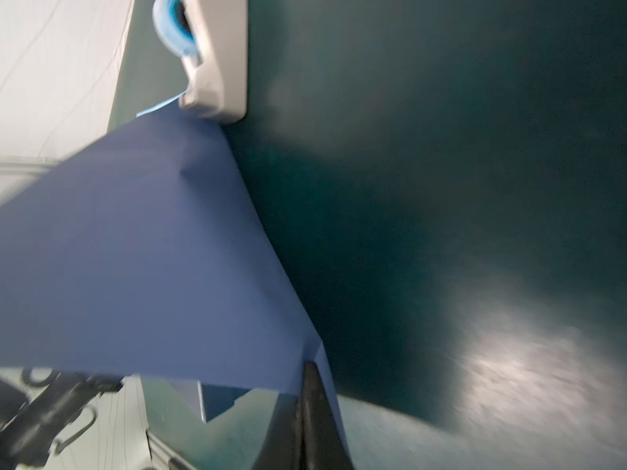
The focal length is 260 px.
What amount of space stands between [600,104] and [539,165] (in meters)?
0.025

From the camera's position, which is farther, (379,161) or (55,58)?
(55,58)

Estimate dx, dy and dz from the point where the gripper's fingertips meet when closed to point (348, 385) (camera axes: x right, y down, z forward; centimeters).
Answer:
(3.2, 5.6, 10.4)

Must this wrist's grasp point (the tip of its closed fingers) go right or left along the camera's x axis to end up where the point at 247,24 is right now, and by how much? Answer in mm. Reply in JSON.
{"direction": "left", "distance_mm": 52}

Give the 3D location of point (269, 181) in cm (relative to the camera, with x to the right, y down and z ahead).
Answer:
(-4.0, -4.6, 23.3)

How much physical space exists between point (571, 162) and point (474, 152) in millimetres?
34

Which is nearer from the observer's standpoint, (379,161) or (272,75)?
(379,161)

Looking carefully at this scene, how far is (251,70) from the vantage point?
0.230 meters

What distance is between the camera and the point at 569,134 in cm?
11.0

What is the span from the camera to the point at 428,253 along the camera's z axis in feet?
0.495

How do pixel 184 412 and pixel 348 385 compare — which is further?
pixel 184 412

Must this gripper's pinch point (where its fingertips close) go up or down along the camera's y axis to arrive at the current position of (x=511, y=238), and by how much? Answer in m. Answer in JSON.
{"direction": "up", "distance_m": 0.046}

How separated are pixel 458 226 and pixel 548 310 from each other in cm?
4.8

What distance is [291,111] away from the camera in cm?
20.5

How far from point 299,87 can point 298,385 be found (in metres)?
0.188

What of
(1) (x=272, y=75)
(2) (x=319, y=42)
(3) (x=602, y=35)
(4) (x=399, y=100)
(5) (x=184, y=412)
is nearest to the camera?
(3) (x=602, y=35)

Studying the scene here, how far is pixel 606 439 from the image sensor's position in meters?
0.115

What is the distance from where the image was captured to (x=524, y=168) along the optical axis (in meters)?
0.120

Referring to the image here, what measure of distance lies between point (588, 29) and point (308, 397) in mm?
159

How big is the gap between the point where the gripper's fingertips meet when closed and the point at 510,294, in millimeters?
106

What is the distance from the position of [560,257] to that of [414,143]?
80mm

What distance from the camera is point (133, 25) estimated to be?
436 millimetres

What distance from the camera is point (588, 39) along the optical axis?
0.338 feet

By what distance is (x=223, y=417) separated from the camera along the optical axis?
1.163 ft

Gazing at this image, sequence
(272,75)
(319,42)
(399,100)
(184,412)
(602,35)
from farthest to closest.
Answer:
(184,412), (272,75), (319,42), (399,100), (602,35)

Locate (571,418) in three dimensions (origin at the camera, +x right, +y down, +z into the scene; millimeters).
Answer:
(109, 73, 121)

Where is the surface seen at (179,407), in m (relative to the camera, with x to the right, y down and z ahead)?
(-0.250, 0.299, 0.482)
